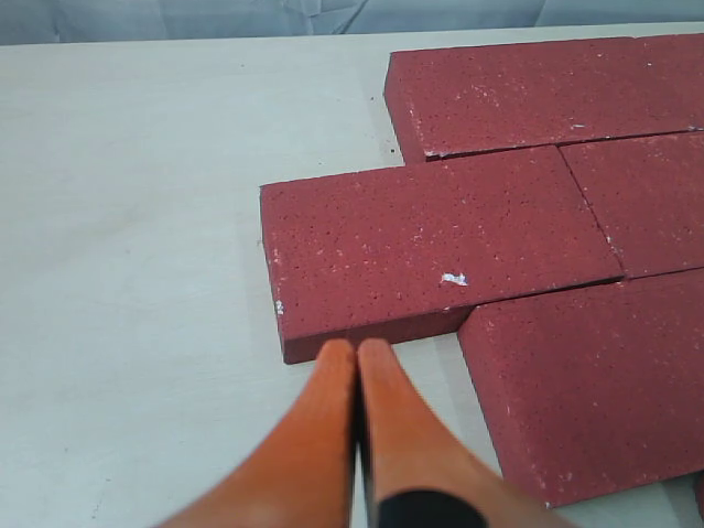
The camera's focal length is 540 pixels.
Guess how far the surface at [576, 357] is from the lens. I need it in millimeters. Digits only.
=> 343
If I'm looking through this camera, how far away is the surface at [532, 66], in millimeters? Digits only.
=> 476
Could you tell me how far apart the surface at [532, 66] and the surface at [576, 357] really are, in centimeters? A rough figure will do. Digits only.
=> 27
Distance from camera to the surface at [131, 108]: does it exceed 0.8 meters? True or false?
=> false
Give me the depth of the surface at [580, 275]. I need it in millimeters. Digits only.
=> 374
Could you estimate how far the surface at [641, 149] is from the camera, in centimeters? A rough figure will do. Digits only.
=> 44
